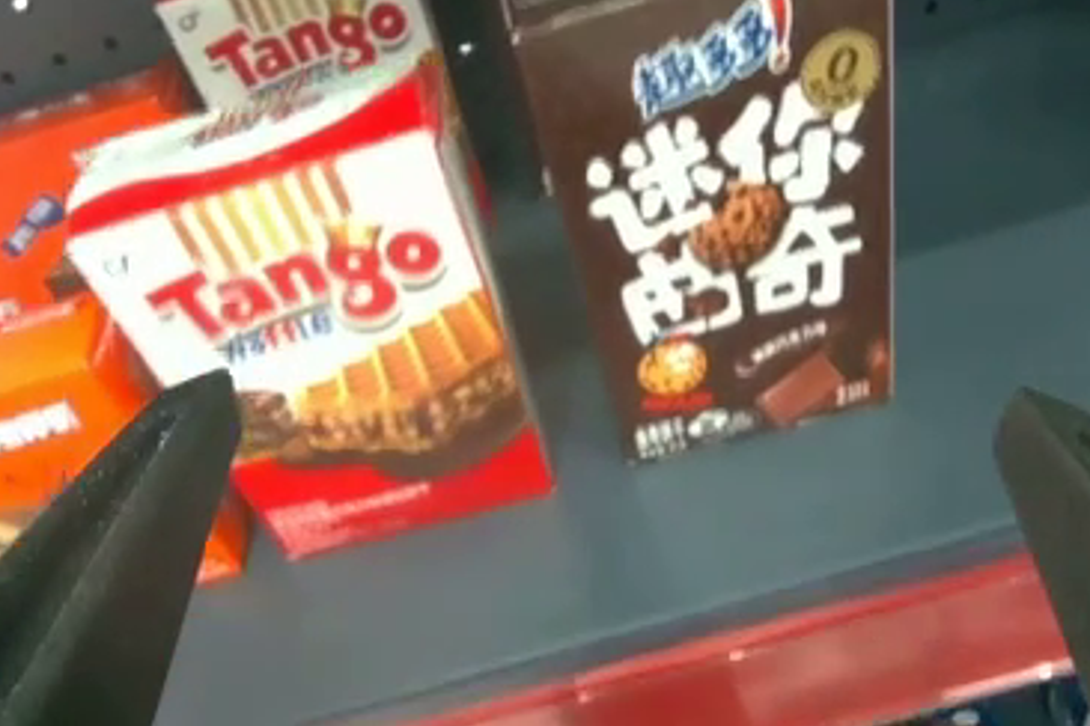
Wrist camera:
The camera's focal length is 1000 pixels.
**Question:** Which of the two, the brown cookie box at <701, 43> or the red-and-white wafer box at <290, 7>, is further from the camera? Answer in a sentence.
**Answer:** Of the two, the brown cookie box at <701, 43> and the red-and-white wafer box at <290, 7>, the farther is the red-and-white wafer box.

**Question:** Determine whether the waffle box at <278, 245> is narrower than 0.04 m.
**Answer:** no

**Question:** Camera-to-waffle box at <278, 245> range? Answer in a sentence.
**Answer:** Relative to the camera, the waffle box at <278, 245> sits at a depth of 0.255 m.

